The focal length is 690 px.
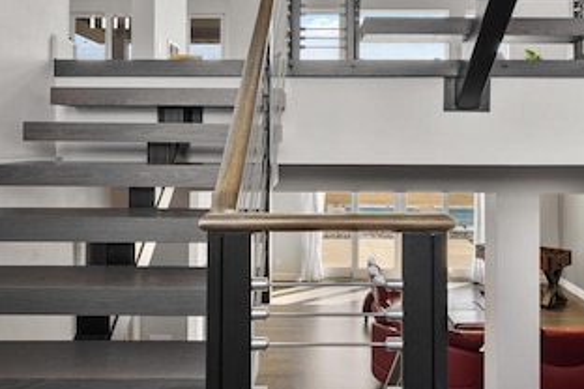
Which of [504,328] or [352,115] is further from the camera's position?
[504,328]

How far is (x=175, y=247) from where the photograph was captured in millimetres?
5842

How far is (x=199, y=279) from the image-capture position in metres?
2.28

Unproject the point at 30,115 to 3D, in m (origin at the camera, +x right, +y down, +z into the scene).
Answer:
(-1.26, -0.39, 3.39)

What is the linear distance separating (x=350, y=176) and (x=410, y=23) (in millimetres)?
1428

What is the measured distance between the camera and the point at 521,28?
127 inches

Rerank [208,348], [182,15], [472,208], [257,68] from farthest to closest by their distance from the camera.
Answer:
1. [472,208]
2. [182,15]
3. [257,68]
4. [208,348]

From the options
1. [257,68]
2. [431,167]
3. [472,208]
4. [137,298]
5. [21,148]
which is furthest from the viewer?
[472,208]

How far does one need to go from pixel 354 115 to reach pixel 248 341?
254 cm

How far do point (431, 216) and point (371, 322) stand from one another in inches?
259

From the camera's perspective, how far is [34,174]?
2892 millimetres

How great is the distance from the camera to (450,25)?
3.26m

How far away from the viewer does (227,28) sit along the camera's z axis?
10.2m

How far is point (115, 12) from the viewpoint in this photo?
41.1 ft

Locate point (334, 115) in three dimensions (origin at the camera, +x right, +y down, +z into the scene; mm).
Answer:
(227, -428, 3684)

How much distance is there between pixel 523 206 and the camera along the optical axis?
473cm

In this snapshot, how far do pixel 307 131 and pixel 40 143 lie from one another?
1.35 meters

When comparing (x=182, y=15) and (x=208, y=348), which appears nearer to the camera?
(x=208, y=348)

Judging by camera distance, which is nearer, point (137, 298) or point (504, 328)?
point (137, 298)

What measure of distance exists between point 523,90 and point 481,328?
3955 millimetres

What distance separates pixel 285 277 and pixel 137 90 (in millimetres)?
9128

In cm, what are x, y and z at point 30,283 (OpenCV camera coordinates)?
(-83, 28, 227)

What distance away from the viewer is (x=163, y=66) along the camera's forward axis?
3.53 m
